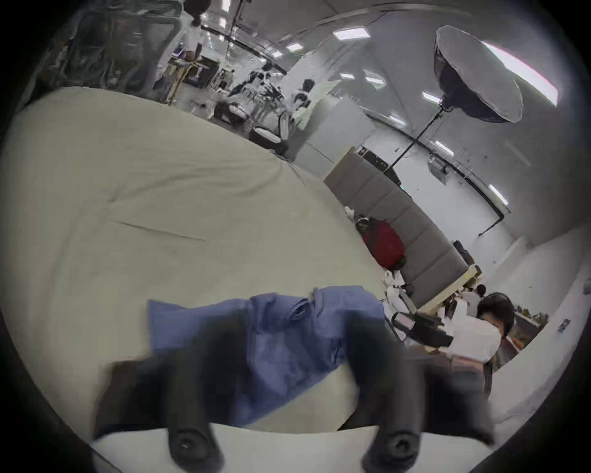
What depth does the camera see the point at (296, 257) at? 39.9 cm
How far does the camera sit from the point at (256, 153)? 78.1 cm
Determine whether the point at (405, 213) is located at a distance greater than 70 cm from the camera. yes
Guess how far the point at (269, 139) is from the lens. 257.9 cm
Camera-to-point at (418, 150) range? 518.3 cm
Could you estimate how far the point at (337, 266) is from the camera? 50.1 cm
From this vantage point, how far off is the point at (181, 152)? 37.5 cm
If you stretched a string from the point at (256, 153) straight to the point at (405, 213), how long would it be? 86.2 cm
